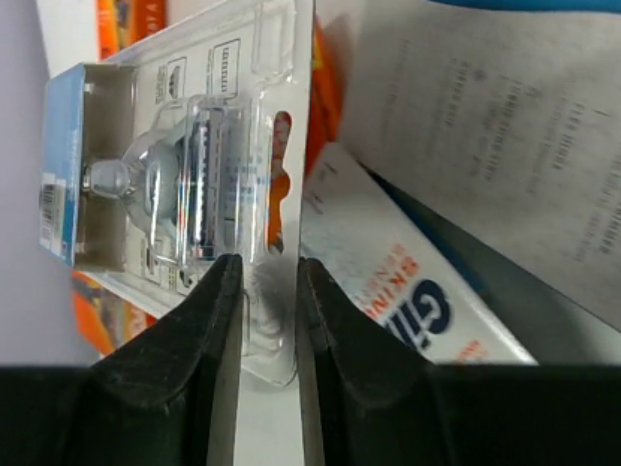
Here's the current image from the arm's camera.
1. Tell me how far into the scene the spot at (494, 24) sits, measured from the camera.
6.7 inches
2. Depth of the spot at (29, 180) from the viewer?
30.7 inches
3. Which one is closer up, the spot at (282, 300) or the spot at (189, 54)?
the spot at (282, 300)
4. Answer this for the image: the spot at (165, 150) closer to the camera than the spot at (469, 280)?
yes
